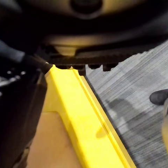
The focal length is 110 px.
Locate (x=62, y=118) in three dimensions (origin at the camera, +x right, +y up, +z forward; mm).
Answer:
(-100, -162, 487)

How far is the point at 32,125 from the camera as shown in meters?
0.059

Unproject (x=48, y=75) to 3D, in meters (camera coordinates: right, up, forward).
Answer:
(-0.205, 0.047, 0.600)

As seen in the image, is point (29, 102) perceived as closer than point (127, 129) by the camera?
Yes

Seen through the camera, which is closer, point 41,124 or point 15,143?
point 15,143

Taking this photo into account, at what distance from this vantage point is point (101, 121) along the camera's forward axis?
0.449 m

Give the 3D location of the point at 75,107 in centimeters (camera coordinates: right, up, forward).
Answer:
(-4.0, -11.2, 49.5)

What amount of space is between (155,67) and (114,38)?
63.8cm

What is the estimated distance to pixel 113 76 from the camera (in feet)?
2.165

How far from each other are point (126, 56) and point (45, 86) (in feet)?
0.168

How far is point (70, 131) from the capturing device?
45.8cm

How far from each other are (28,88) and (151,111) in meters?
0.625

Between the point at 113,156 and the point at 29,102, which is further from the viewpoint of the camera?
the point at 113,156

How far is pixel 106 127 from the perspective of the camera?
43.7cm

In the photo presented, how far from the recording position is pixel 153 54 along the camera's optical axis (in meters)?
0.591

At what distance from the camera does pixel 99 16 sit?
43mm

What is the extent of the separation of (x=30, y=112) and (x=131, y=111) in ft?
2.004

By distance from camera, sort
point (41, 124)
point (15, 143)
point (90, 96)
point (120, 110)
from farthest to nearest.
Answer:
1. point (120, 110)
2. point (90, 96)
3. point (41, 124)
4. point (15, 143)

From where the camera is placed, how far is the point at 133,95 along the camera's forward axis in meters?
0.591

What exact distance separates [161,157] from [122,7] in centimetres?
66.7

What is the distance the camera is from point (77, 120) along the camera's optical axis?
47.3cm

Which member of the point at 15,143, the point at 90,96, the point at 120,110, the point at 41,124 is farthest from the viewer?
the point at 120,110

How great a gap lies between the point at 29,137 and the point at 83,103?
0.433 m
